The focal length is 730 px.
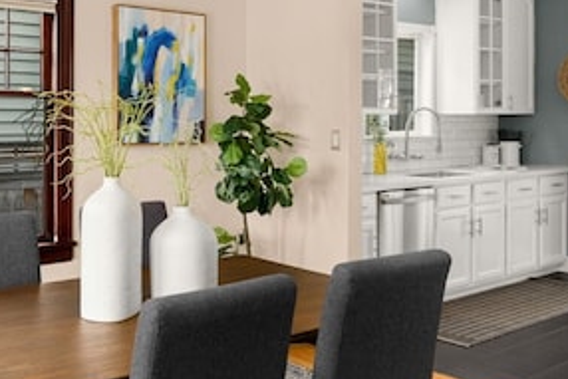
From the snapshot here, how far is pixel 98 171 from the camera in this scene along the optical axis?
391 centimetres

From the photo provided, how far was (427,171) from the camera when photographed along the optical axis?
20.5 feet

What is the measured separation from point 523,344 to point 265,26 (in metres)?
2.42

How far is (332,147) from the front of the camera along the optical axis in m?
4.25

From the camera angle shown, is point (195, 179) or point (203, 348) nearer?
point (203, 348)

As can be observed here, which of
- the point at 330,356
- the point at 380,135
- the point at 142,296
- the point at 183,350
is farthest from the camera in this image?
the point at 380,135

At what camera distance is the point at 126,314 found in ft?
6.74

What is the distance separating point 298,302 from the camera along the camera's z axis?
7.42ft

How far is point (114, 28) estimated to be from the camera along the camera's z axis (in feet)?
12.9

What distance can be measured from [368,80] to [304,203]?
1.27 m

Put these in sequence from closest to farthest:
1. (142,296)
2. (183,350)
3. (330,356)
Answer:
(183,350), (330,356), (142,296)

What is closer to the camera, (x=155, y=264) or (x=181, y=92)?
(x=155, y=264)

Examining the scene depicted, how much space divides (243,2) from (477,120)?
296 centimetres

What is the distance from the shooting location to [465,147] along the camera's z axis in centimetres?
671

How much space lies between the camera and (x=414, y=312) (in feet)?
6.41

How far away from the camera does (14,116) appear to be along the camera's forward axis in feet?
13.4

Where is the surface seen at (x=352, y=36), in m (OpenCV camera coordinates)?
(0.37, -0.86, 4.13)

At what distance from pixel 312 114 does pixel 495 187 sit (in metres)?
2.16

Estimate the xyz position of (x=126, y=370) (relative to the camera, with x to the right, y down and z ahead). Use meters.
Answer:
(-0.36, 0.41, 1.66)

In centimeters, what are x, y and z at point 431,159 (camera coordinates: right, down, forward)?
(119, -26, 636)

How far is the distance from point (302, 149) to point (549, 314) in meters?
2.17

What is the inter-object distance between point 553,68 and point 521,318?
2.52m

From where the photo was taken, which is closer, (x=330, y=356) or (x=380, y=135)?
(x=330, y=356)
